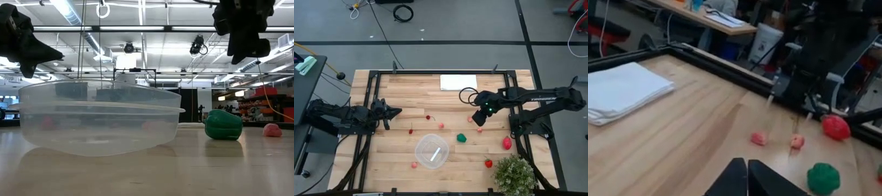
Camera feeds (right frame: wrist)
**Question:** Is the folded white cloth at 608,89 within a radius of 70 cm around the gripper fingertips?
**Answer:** Yes.

